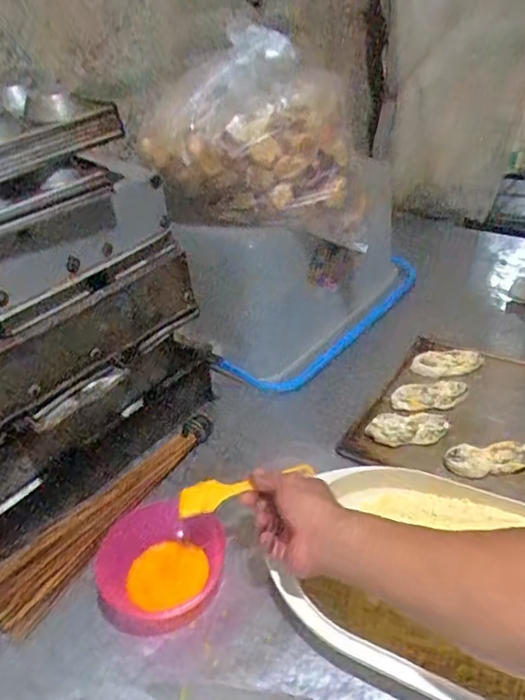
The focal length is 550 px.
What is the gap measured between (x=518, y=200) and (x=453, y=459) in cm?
78.0

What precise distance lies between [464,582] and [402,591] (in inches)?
2.06

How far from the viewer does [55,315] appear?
57.1 centimetres

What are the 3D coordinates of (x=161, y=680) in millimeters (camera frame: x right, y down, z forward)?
(-99, 324, 543)

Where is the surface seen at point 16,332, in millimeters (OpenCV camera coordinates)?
(-242, -17, 545)

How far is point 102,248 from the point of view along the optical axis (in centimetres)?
59.0

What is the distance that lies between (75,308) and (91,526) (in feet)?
0.88

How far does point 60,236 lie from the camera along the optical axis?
545 mm

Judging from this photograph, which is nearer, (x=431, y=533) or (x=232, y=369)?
(x=431, y=533)

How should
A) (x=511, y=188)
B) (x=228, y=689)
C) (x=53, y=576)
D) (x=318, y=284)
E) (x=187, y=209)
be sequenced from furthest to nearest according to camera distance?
(x=511, y=188), (x=318, y=284), (x=187, y=209), (x=53, y=576), (x=228, y=689)

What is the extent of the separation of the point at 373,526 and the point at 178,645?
0.25 metres

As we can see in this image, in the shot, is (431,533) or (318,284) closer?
(431,533)

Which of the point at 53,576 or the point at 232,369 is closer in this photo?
the point at 53,576

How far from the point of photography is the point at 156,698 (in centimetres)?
53.0

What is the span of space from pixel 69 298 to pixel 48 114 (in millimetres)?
176

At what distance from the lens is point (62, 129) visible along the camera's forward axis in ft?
1.72

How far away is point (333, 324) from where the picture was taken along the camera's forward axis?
1020mm

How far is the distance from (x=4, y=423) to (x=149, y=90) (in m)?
0.60

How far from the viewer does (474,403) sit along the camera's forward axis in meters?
0.85

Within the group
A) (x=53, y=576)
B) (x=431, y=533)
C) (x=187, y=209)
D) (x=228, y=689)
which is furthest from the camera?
(x=187, y=209)

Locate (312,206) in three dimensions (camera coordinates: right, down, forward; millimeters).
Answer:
(75, -214, 824)

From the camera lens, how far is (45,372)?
0.58 metres

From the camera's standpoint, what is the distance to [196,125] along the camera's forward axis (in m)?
0.75
